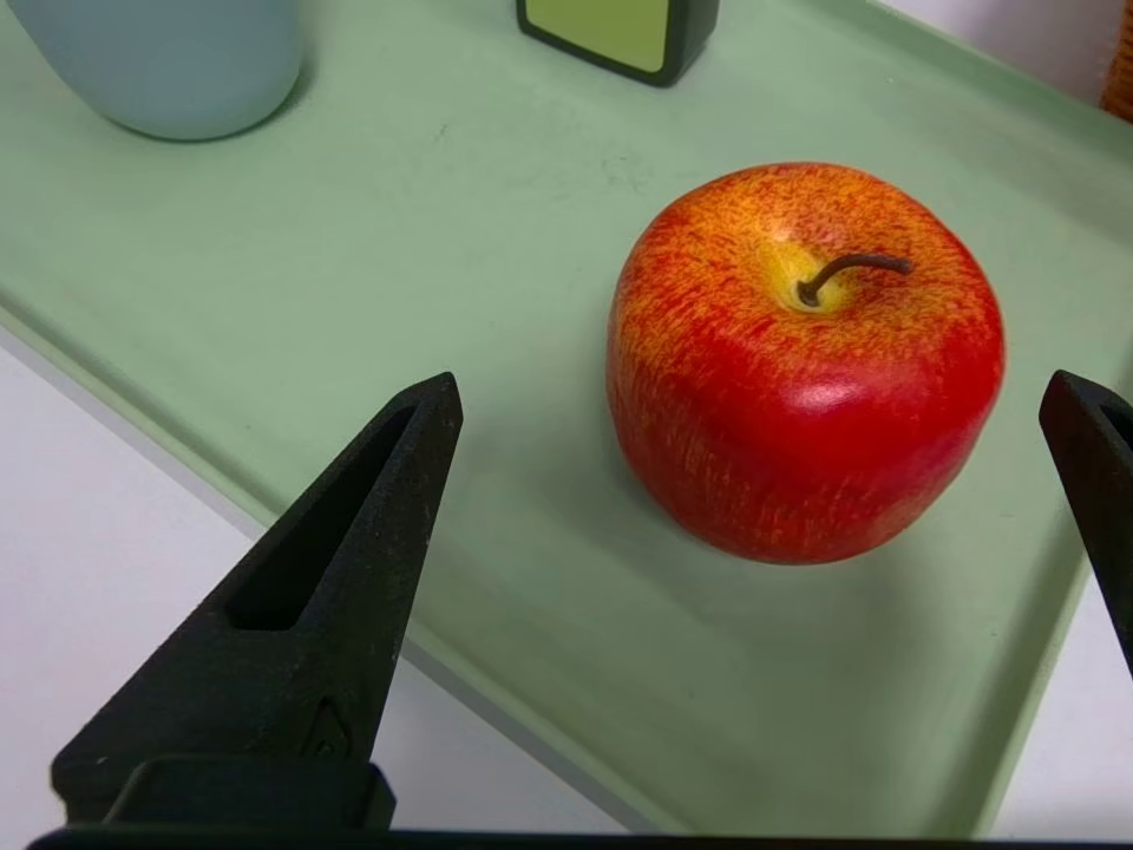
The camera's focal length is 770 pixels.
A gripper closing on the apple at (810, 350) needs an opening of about seventy-seven millimetres.
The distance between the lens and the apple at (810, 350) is one hundred twenty-six millimetres.
